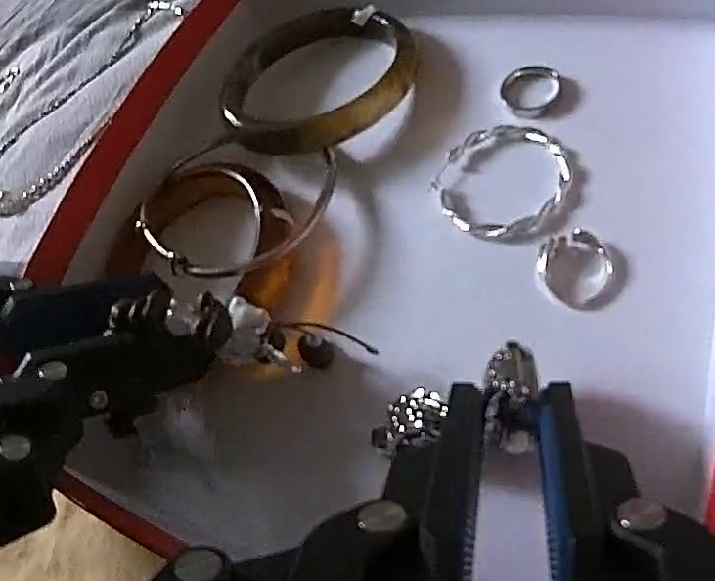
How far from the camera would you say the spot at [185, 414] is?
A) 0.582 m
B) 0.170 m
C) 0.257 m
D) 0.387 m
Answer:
B) 0.170 m
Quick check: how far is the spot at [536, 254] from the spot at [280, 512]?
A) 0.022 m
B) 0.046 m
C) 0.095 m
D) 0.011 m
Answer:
C) 0.095 m
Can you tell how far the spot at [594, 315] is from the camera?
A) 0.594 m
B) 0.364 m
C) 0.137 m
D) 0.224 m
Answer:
C) 0.137 m
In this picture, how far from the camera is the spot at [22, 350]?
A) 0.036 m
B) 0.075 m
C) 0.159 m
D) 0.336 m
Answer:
C) 0.159 m
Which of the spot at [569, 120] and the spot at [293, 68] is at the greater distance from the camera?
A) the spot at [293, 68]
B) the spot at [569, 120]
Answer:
A) the spot at [293, 68]
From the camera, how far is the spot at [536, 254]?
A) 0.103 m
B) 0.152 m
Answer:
B) 0.152 m
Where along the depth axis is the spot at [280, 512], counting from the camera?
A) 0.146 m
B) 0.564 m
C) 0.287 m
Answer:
A) 0.146 m
